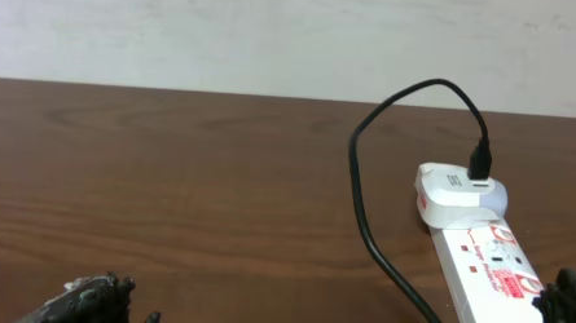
<question>What distance is the spot at (343, 215) from the camera at in cm? Answer in JSON.</question>
<answer>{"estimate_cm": 37.9}</answer>
<question>What's the distance to the spot at (67, 147) from the camera position in cm? Answer in JSON.</question>
<answer>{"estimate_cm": 48.2}</answer>
<question>Is the spot at (373, 260) farther from the camera than the spot at (383, 96), or is it the other way around? Answer in JSON.</question>
<answer>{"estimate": "spot at (383, 96)"}</answer>
<question>How far away does the spot at (39, 302) sit from the point where this was shot in cm? Answer in JSON.</question>
<answer>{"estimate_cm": 30.3}</answer>
<question>what depth is the spot at (197, 20) at
Report lengths in cm. Answer in JSON.</question>
<answer>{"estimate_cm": 57.9}</answer>
<question>Give me the range from the camera to the spot at (436, 191). Report lengths in cm. Answer in JSON.</question>
<answer>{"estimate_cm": 33.4}</answer>
